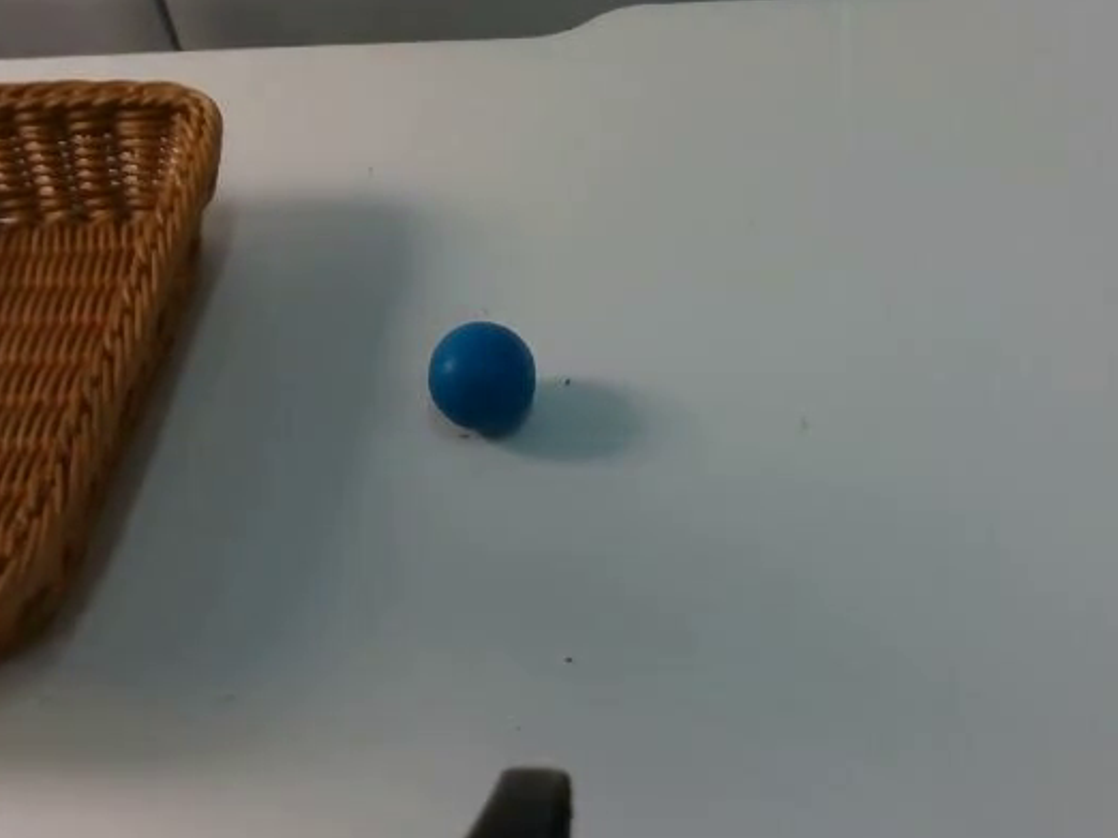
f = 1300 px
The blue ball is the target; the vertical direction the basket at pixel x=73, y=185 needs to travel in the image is down.
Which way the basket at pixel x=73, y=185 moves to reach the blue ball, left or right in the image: right.
